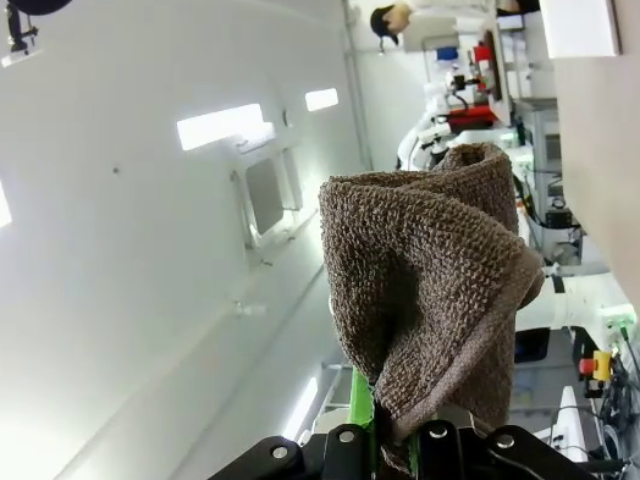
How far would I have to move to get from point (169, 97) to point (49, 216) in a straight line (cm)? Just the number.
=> 102.4
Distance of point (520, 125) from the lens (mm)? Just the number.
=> 2327
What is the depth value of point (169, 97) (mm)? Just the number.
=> 2268
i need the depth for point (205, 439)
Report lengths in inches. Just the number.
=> 93.0
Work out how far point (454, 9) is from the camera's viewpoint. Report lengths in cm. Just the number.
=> 219.3
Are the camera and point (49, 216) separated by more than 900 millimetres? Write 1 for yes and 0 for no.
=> 1
